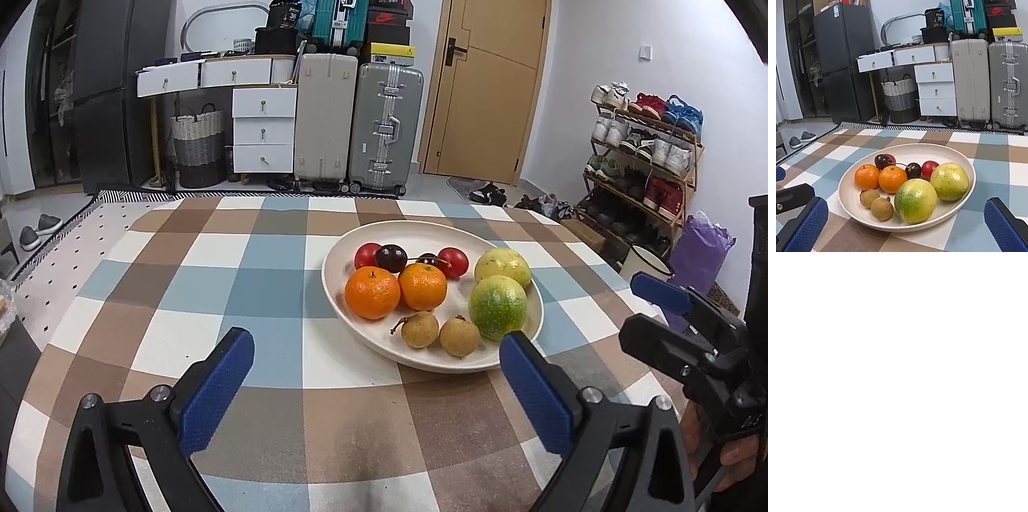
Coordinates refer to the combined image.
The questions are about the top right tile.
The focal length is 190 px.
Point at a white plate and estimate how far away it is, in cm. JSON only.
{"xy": [848, 196], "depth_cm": 26.2}
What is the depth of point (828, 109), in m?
2.544
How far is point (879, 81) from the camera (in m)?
2.168
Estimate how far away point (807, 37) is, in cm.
210.0
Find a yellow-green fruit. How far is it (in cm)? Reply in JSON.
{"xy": [949, 181], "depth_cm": 21.6}
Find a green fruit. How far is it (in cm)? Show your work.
Position in the image: (916, 200)
Edge pixels: (898, 214), (933, 186)
Apparent span = √((933 − 898)² + (214 − 186)²) = 45 px
True span ≈ 4.9 cm
Distance from the camera = focal length × true span ÷ apparent span = 190 × 4.9 ÷ 45 = 20.7 cm
